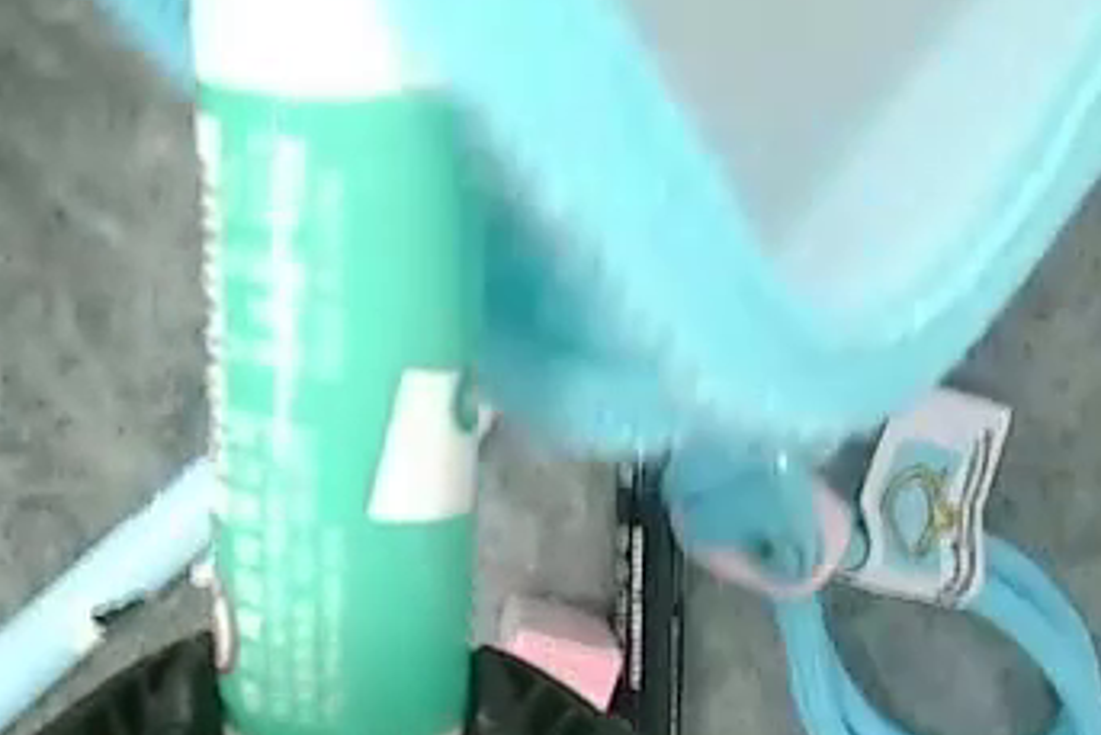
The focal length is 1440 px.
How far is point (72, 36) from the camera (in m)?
0.192
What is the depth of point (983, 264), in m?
0.129
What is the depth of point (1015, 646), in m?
0.227
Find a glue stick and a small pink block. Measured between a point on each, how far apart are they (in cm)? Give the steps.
Glue stick: pixel (341, 207), depth ~ 9.8 cm
Small pink block: pixel (563, 640), depth ~ 20.6 cm
Gap in the image plane ~ 4.9 cm
Depth gap = 20.6 - 9.8 = 10.8 cm
Total distance = sqrt(gap in the image plane**2 + depth gap**2) = sqrt(4.9**2 + 10.8**2) = 11.9 cm
